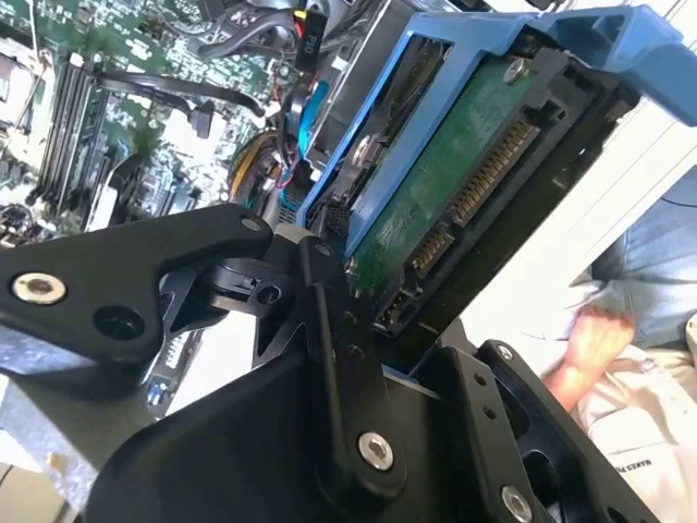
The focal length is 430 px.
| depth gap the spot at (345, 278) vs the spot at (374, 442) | 3.9 cm |
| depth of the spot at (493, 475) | 7.2 cm |
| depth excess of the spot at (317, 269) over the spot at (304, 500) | 4.3 cm |
